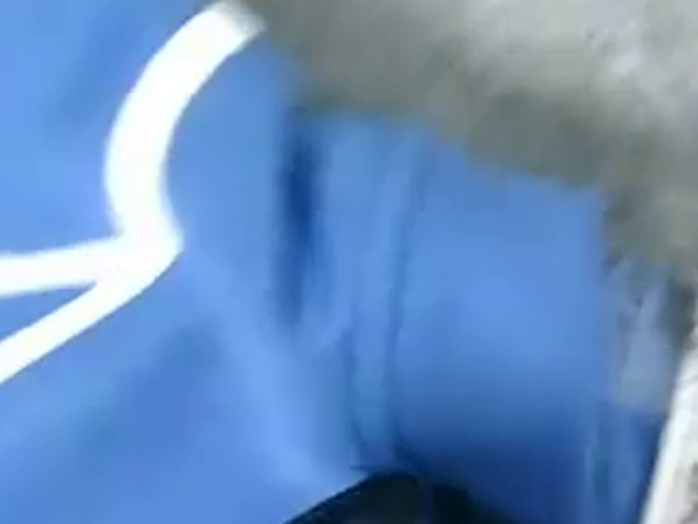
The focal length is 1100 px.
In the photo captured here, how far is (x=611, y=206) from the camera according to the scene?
0.460 ft

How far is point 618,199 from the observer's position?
5.51 inches

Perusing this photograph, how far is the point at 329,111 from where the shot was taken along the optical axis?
139mm

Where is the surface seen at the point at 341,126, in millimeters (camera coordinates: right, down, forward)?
(-1, -15, 128)

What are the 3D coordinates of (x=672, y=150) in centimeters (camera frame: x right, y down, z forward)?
(4.1, -1.4, 13.9)

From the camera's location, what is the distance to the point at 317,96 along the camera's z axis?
0.455ft

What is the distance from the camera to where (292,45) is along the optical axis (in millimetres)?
138

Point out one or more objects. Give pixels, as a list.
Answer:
- blue shirt (1,476)

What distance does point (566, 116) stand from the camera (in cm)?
13.8

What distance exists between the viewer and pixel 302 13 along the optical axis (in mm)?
137

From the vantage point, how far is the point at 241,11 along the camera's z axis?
137 mm
